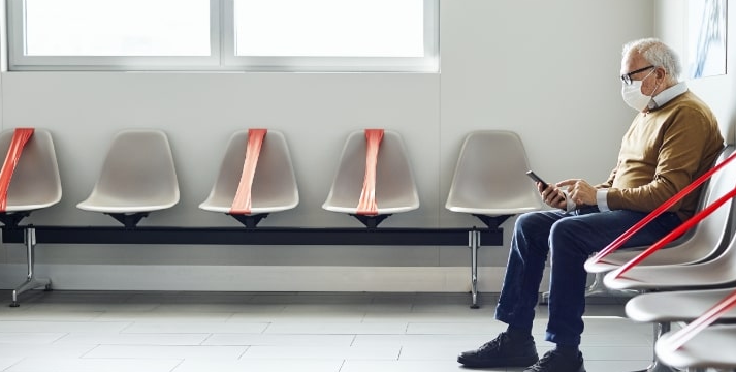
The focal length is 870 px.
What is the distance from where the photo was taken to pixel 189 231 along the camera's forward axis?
4390mm

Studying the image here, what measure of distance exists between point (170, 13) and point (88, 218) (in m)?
1.20

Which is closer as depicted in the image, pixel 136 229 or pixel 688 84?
pixel 688 84

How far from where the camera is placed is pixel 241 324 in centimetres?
386

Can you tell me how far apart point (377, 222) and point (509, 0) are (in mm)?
1377

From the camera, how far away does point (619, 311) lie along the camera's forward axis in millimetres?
4039

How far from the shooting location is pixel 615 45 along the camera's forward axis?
450cm

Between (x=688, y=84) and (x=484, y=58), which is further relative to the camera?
(x=484, y=58)

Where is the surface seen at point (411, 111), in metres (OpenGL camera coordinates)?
(0.23, 0.40, -4.60)

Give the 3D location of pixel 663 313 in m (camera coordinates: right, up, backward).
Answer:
(0.64, -0.27, -1.84)

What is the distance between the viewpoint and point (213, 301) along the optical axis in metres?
4.41

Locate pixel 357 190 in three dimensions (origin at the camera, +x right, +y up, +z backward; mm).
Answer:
(-53, -24, -4504)

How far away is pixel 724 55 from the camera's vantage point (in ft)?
10.0

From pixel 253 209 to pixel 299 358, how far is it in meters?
1.15

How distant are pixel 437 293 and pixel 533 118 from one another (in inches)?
41.4

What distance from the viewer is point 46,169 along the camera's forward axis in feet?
15.3

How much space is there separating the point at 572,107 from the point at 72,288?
9.28ft

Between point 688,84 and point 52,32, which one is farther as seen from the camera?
point 52,32

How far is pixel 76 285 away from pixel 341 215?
1.46 m

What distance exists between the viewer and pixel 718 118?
3182mm

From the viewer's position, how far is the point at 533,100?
455 cm
